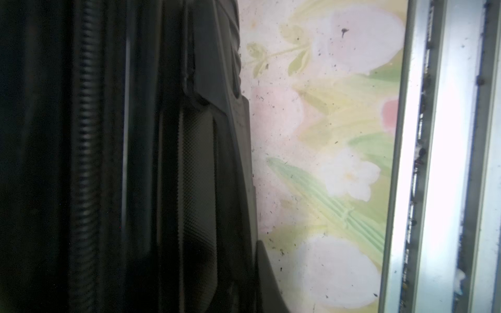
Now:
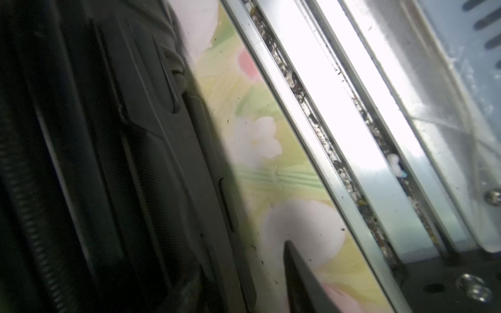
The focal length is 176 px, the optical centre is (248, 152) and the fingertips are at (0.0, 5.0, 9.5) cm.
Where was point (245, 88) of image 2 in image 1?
[373, 129]
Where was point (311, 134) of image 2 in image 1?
[404, 206]
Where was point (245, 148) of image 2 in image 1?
[336, 174]
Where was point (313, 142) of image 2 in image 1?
[400, 212]
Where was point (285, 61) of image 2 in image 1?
[421, 135]
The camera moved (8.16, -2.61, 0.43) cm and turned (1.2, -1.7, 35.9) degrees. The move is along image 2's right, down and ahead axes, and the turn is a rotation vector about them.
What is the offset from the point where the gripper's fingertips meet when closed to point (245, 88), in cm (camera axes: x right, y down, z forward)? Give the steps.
In image 1: (373, 129)
Lens distortion: small
Corrected for the turn = (373, 129) rotated by (-1.2, 1.7, -35.9) degrees = (343, 61)
Parallax in x = 343 - 245 = 98 px
Pixels from centre = 343 - 248 = 95 px
Depth = (focal length * move right - pixels from centre * move ahead) / parallax = (176 * 8.16 - 95 * 0.43) / 98 = (1436.16 - 40.85) / 98 = 1395.31 / 98 = 14.2 cm
Right of the camera: about -0.2 cm
Down from the camera: about -5.0 cm
Offset = (right, down, depth) - fingertips = (-0.2, -5.0, 14.2) - (0.0, 5.0, 9.5) = (-0.2, -10.0, 4.7) cm
Would the fingertips close on that exact spot? no
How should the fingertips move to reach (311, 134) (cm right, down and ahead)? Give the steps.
In image 1: (404, 206)
Lens distortion: small
Corrected for the turn = (404, 206) rotated by (-1.2, 1.7, -35.9) degrees = (417, 105)
Parallax in x = 417 - 311 = 106 px
Pixels from centre = 417 - 248 = 169 px
Depth = (focal length * move right - pixels from centre * move ahead) / parallax = (176 * 8.16 - 169 * 0.43) / 106 = (1436.16 - 72.67) / 106 = 1363.49 / 106 = 12.9 cm
Right of the camera = (x - centre x) * depth / focal length = (311 - 248) * 12.9 / 176 = 4.6 cm
Down from the camera = (y - centre y) * depth / focal length = (134 - 152) * 12.9 / 176 = -1.3 cm
Offset = (right, down, depth) - fingertips = (4.6, -1.3, 12.9) - (0.0, 5.0, 9.5) = (4.6, -6.3, 3.4) cm
Would the fingertips close on that exact spot? no
